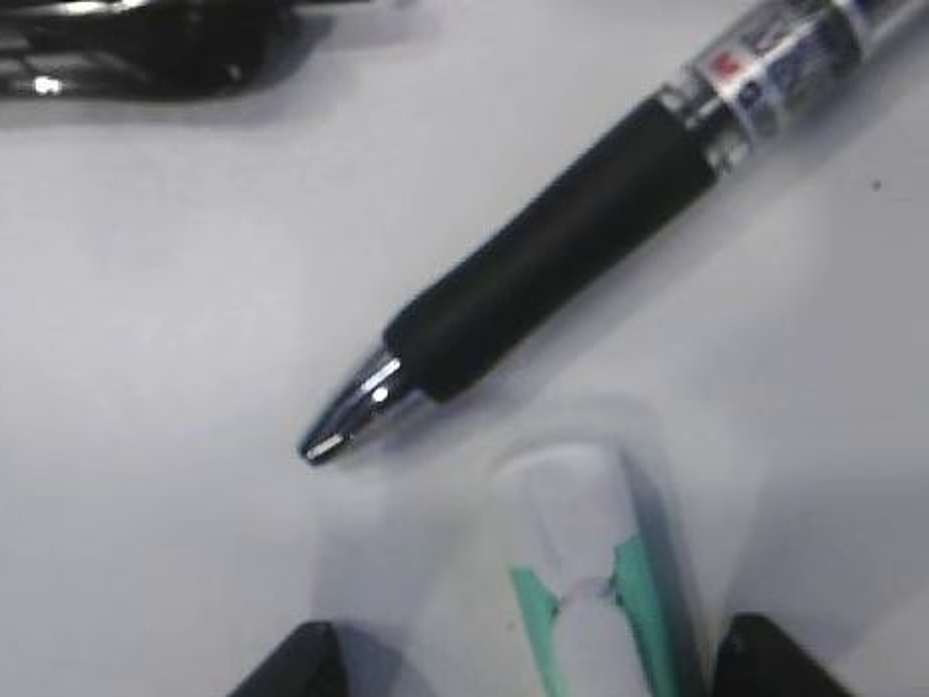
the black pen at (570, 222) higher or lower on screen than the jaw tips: higher
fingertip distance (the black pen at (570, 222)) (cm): 5.2
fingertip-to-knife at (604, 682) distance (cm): 1.4
